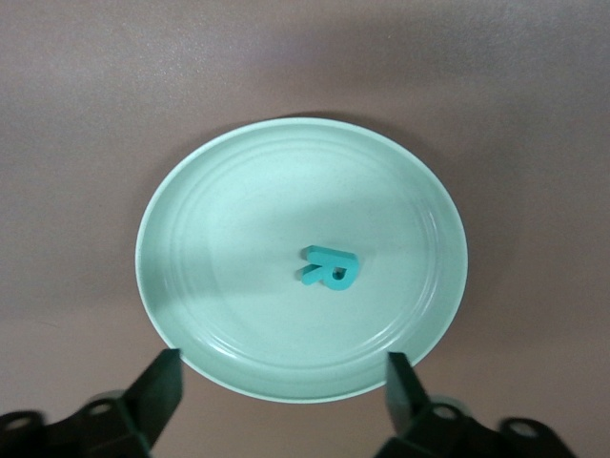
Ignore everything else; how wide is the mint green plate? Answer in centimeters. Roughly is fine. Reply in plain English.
19 centimetres or so.

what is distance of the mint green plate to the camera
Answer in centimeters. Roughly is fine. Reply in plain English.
Somewhere near 22 centimetres.

